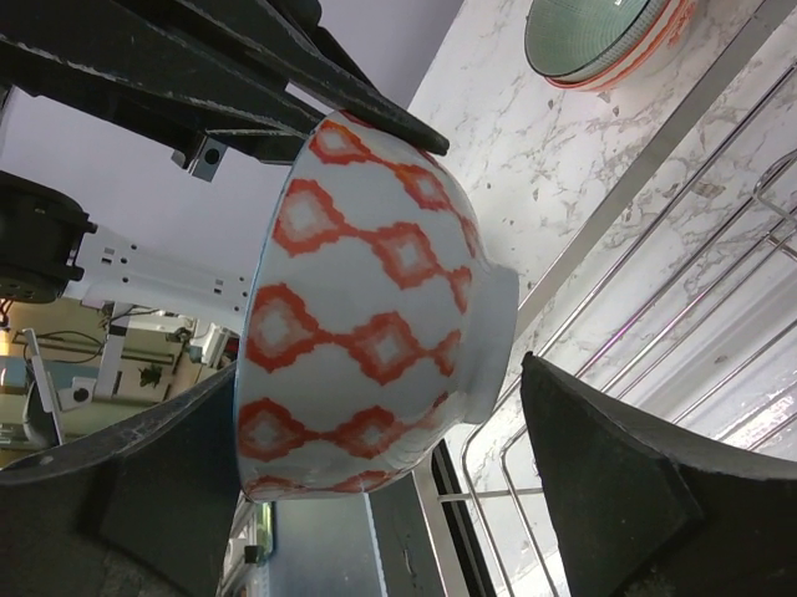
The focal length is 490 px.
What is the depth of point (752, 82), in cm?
28.1
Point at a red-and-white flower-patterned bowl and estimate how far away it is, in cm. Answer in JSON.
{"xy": [380, 326], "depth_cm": 10.2}
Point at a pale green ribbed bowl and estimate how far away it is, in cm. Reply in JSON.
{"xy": [574, 36], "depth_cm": 36.1}
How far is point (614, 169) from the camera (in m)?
0.357
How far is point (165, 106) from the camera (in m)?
0.153
